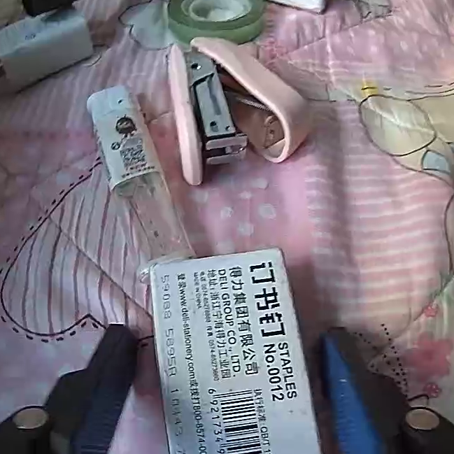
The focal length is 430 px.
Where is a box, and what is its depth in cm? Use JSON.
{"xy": [244, 446], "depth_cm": 9.4}
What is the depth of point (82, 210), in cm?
14.3
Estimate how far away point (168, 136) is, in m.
0.16
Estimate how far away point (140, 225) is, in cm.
14.0
